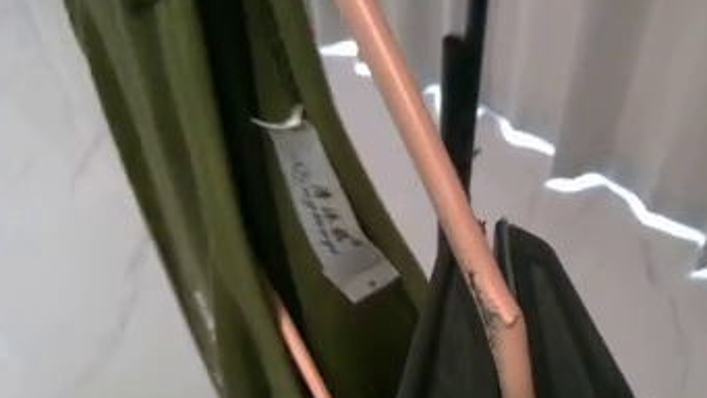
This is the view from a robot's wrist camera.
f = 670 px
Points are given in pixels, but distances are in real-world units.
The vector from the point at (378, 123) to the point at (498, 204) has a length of 1.4 feet.
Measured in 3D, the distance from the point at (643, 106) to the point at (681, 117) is 0.3 feet.
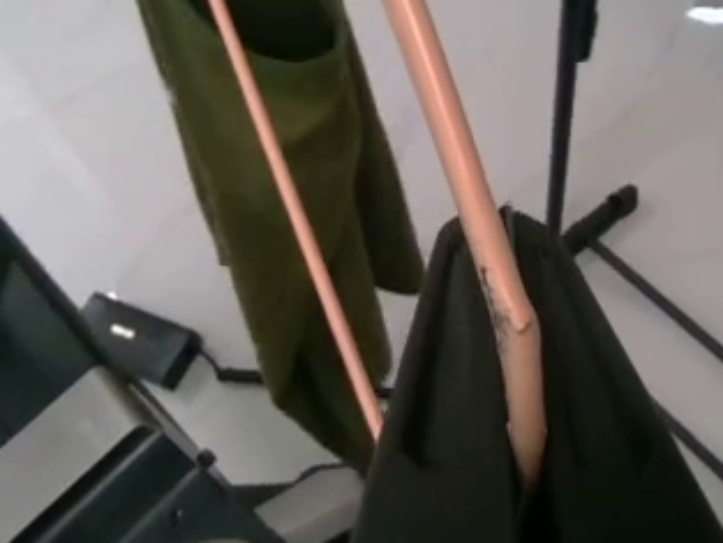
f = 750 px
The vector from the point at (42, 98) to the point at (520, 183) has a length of 3.3 feet.
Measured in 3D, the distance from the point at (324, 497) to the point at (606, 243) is 2.2 feet.
